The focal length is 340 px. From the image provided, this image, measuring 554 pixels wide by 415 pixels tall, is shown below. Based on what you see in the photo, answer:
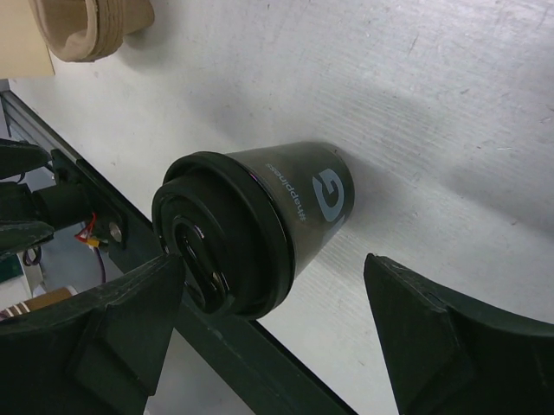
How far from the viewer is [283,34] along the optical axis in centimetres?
22.1

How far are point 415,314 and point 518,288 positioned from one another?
0.409 ft

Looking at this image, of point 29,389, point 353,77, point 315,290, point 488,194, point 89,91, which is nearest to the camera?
point 29,389

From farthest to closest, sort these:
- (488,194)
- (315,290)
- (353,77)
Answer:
(315,290)
(353,77)
(488,194)

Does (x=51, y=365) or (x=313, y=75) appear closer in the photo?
(x=51, y=365)

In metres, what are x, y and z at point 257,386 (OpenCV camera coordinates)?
(-0.021, 0.210, 0.393)

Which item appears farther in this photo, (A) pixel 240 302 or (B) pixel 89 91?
(B) pixel 89 91

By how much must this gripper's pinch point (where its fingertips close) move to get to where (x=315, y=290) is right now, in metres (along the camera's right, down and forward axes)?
(0.036, 0.050, 0.131)

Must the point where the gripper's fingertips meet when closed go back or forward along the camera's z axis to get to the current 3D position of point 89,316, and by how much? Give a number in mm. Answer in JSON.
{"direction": "back", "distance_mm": 69}

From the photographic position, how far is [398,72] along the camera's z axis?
0.609ft

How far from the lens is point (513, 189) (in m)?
0.170

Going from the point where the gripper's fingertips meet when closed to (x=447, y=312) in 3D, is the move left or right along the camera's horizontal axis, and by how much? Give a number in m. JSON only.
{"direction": "right", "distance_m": 0.045}

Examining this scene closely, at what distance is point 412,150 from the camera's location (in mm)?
195

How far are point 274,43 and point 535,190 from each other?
0.175m

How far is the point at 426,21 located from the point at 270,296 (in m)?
0.156

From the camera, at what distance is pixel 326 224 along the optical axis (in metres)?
0.179

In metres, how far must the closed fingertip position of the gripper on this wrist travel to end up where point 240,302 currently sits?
0.028

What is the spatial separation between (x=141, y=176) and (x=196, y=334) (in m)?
0.215

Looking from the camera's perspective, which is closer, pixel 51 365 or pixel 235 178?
pixel 51 365

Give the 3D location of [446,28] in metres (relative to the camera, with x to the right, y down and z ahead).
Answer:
(0.084, -0.087, 0.165)

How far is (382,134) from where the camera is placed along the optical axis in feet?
0.666

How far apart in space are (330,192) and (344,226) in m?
0.064

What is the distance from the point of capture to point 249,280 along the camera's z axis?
0.147 metres

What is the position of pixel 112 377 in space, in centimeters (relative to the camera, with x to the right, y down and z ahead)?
(-4.3, 4.5, 8.9)

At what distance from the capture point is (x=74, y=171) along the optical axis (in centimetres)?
49.5

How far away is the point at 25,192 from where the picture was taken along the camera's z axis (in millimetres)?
435

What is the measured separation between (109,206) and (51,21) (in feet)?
0.780
